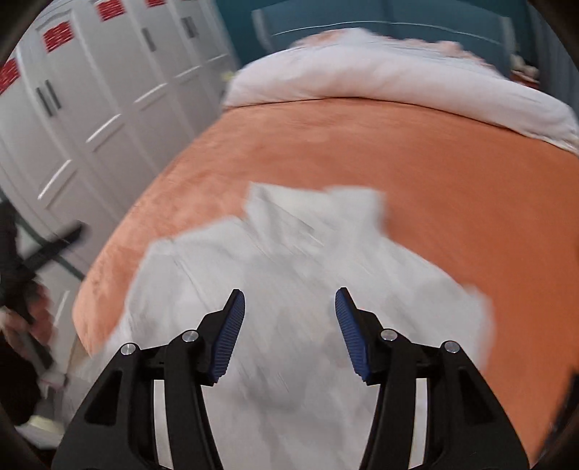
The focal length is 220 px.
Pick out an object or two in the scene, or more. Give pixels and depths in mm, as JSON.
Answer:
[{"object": "garment", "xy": [289, 274], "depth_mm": 301}]

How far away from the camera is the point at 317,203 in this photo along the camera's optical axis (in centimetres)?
35.0

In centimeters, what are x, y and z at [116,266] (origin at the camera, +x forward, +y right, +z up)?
(42.2, -42.8, -7.2)

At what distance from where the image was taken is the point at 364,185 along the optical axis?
1.224 ft

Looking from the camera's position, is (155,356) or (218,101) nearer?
(155,356)

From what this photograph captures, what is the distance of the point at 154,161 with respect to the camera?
1.216 m

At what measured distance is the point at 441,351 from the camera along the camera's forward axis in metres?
0.062

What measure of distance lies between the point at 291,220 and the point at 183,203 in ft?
1.005

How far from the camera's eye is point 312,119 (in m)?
0.612

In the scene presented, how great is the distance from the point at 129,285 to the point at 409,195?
56.6 centimetres

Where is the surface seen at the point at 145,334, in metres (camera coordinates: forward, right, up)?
(0.290, -0.244, -0.164)

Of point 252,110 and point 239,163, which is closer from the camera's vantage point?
point 239,163

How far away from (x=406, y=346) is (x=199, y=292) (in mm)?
318

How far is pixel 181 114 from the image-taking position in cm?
129.9

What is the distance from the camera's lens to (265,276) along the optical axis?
1.017 ft

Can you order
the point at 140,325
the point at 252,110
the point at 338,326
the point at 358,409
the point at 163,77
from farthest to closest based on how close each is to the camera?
1. the point at 163,77
2. the point at 252,110
3. the point at 140,325
4. the point at 338,326
5. the point at 358,409

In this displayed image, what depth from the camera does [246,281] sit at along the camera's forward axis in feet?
1.028

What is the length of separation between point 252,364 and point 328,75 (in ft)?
2.778
